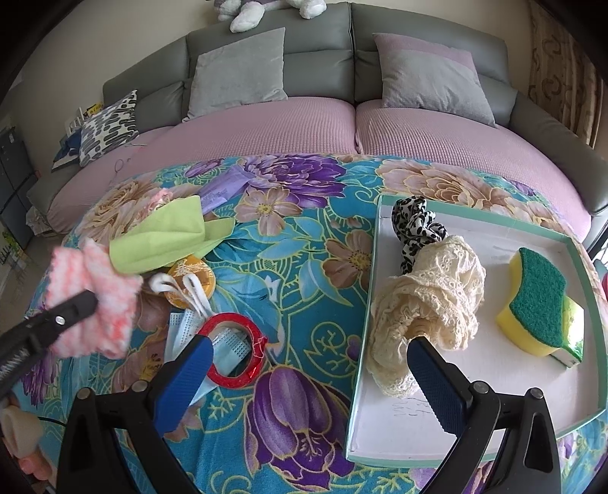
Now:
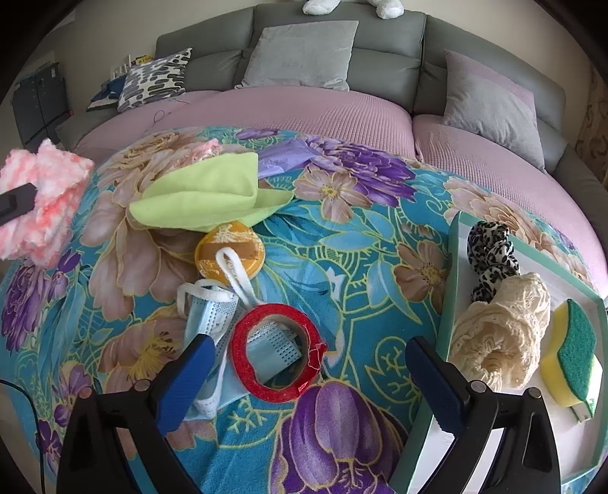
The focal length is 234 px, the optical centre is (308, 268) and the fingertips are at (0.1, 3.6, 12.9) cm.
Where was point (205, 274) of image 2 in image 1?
[173, 303]
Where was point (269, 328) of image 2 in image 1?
[225, 333]
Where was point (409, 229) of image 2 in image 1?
[338, 224]
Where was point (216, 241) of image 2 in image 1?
[177, 275]
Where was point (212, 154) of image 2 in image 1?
[163, 202]
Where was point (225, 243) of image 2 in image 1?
[184, 274]
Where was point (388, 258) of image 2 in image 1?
[317, 256]
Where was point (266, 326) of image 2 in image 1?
[222, 332]
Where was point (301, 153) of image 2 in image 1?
[237, 180]
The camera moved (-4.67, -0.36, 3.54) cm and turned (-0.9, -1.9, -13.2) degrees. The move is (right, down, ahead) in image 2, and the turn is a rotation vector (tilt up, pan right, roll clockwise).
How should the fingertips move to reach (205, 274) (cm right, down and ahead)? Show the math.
Same point in image 1: (173, 303)
Lens distortion: too large to triangulate
Estimated depth ≈ 15.2 cm
Right of the camera ≈ -7.1 cm
Down from the camera ≈ 0.5 cm
Offset = (right, down, depth) - fingertips = (-7.1, 0.5, 15.2) - (0.1, 3.6, 12.9) = (-7.2, -3.1, 2.3) cm
Between the fingers? no
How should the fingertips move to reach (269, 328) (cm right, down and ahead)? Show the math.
Same point in image 1: (225, 333)
Lens distortion: too large to triangulate
Estimated depth ≈ 14.1 cm
Right of the camera = (x - centre x) · depth / focal length = (269 - 308) · 14.1 / 234 = -2.4 cm
Down from the camera = (y - centre y) · depth / focal length = (328 - 268) · 14.1 / 234 = 3.6 cm
Offset = (right, down, depth) - fingertips = (-2.4, 3.6, 14.1) - (0.1, 3.6, 12.9) = (-2.5, 0.0, 1.2) cm
Between the fingers? maybe
